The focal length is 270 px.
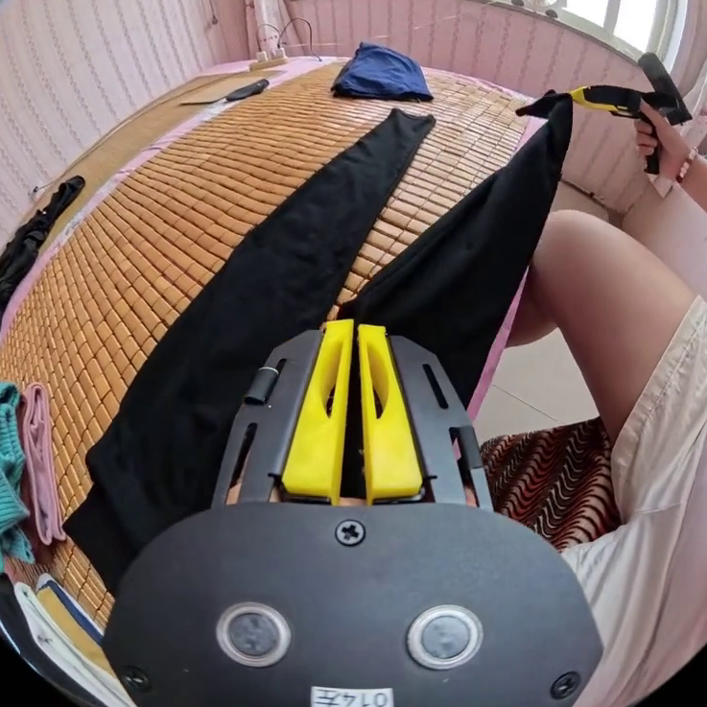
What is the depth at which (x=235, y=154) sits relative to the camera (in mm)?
468

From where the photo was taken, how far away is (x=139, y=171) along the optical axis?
1.677 ft

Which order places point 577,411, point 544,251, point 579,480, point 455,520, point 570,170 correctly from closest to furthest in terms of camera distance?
1. point 455,520
2. point 579,480
3. point 544,251
4. point 577,411
5. point 570,170

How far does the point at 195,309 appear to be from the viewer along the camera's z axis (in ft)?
1.033

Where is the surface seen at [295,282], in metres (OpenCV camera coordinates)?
(-0.073, -0.088, 0.327)

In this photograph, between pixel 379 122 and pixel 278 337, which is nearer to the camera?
pixel 278 337

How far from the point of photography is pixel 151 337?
0.320m

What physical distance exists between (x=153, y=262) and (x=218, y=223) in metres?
0.133

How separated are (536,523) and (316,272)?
476 mm

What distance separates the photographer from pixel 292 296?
320 mm

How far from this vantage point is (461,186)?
0.382 metres

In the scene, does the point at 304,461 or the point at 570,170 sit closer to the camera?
the point at 304,461

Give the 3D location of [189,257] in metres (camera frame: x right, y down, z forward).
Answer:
(-0.267, -0.147, 0.372)

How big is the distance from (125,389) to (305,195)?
398mm

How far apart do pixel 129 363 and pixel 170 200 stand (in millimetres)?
362

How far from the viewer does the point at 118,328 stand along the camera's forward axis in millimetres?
331

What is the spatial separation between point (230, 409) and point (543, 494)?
0.450 m

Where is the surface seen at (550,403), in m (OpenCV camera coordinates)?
(0.675, 0.190, 0.785)

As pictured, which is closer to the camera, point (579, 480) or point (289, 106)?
point (579, 480)

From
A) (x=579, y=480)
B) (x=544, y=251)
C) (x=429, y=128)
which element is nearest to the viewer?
(x=579, y=480)

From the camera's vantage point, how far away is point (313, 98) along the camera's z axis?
22.30 inches

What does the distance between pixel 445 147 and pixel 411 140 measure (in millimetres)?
75

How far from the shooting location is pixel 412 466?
6.8 centimetres
